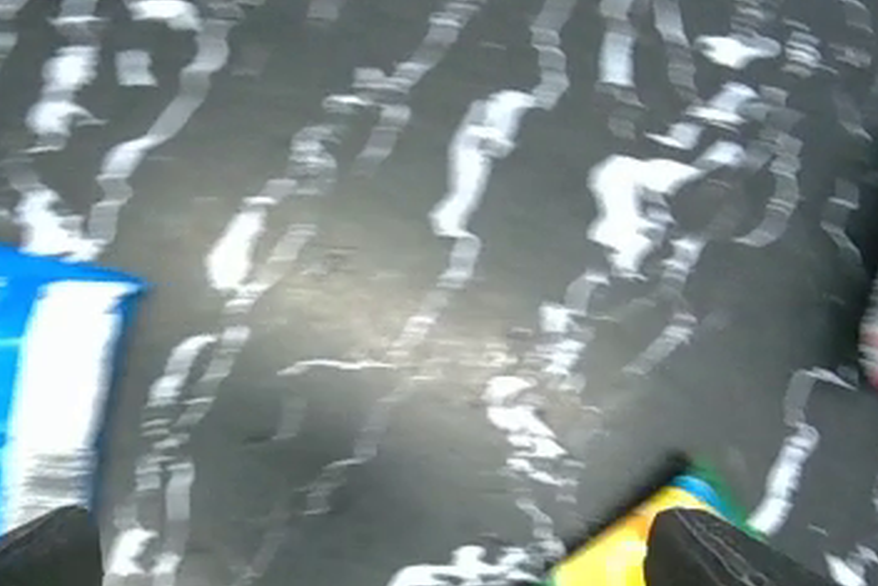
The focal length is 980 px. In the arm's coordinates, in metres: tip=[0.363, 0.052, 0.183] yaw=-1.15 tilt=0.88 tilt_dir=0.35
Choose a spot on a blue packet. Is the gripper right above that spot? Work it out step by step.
Blue packet: pixel (23, 342)
Going straight down, the gripper lands at: (343, 466)
Offset right in the image ~ -0.093 m
Offset up in the image ~ 0.037 m
Image right, in the arm's axes = (cos(yaw), sin(yaw)) = (cos(-1.15), sin(-1.15)) = (0.408, -0.913)
Image up, in the arm's axes = (-sin(yaw), cos(yaw)) = (0.913, 0.408)
Move = offset right * image right + offset up * image up = -0.093 * (0.408, -0.913) + 0.037 * (0.913, 0.408) = (-0.004, 0.100) m
Target = tip + move = (0.363, 0.052) + (-0.004, 0.100) = (0.359, 0.152) m
Length of the move = sqrt((-0.004)**2 + 0.100**2) = 0.100 m
Lined up (within 0.02 m)? 0.100 >= 0.02, so no
